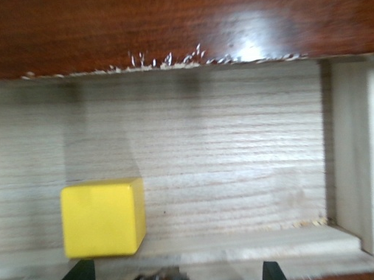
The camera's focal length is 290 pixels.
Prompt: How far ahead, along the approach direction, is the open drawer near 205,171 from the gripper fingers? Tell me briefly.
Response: The approach-axis offset between the TCP and the open drawer near 205,171 is 8.5 centimetres.

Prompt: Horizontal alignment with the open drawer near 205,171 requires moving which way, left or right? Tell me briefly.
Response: For alignment with the open drawer near 205,171, the direction of travel is right.

